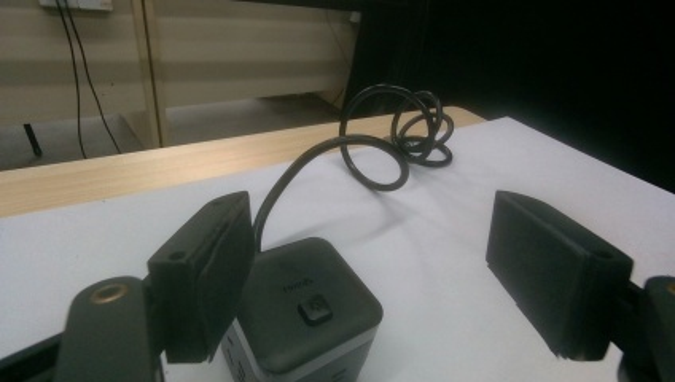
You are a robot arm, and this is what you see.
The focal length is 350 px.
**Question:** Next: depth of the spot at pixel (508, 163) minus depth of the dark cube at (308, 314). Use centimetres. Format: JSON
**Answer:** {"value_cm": 29.8}

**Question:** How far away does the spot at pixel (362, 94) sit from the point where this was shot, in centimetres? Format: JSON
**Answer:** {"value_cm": 33.5}

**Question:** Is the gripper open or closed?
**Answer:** The gripper is open, with a wide gap between its two fingers.

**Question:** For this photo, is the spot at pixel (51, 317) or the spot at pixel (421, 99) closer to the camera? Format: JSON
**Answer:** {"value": "spot at pixel (51, 317)"}

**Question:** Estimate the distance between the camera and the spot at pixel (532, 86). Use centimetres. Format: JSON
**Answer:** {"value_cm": 86.7}

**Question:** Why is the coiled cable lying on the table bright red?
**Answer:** The coiled cable is not bright red; it is black.

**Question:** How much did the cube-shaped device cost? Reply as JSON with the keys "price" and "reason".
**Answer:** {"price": null, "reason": "The photo doesn't show what the device cost, so I can't tell."}

